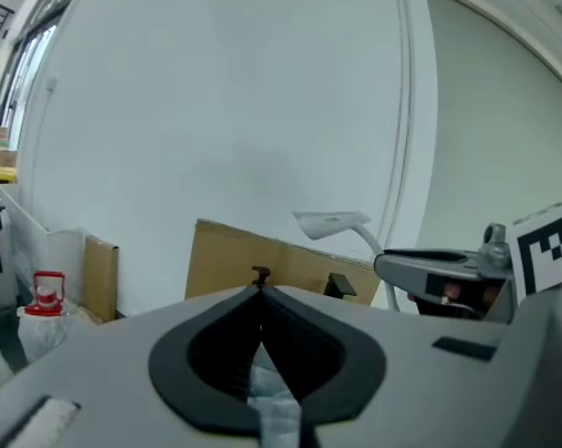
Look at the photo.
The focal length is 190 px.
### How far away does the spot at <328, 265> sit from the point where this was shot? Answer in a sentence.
As far as I can tell, the spot at <328, 265> is 23 inches from the camera.

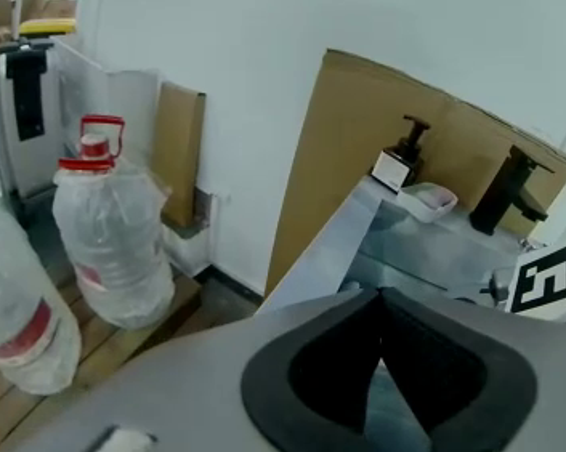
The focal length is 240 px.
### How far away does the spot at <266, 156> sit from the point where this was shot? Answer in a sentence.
As far as I can tell, the spot at <266, 156> is 27 inches from the camera.

